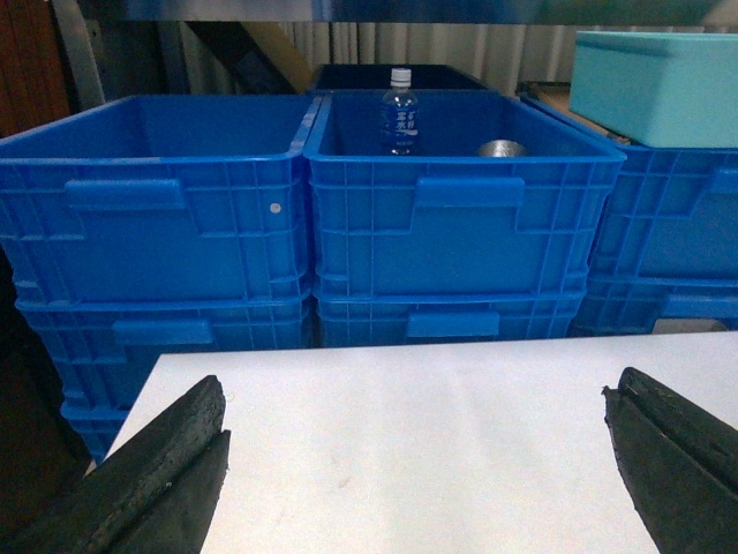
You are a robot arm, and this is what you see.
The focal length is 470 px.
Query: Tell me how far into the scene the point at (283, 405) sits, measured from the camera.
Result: 45.2cm
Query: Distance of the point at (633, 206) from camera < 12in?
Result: no
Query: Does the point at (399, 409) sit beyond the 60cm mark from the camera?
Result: no
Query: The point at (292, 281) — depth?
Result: 49.9cm
